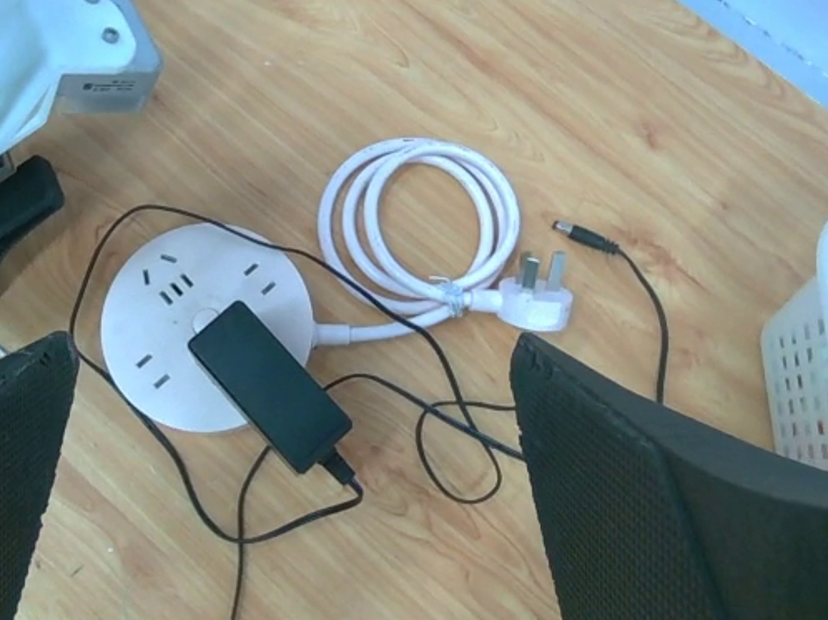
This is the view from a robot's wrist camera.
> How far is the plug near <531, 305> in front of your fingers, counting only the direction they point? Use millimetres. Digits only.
125
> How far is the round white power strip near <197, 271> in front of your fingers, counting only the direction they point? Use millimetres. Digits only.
137
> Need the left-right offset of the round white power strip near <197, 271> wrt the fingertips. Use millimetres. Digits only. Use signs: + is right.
-55
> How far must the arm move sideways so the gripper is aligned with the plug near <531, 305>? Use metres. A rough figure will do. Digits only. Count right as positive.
0.11
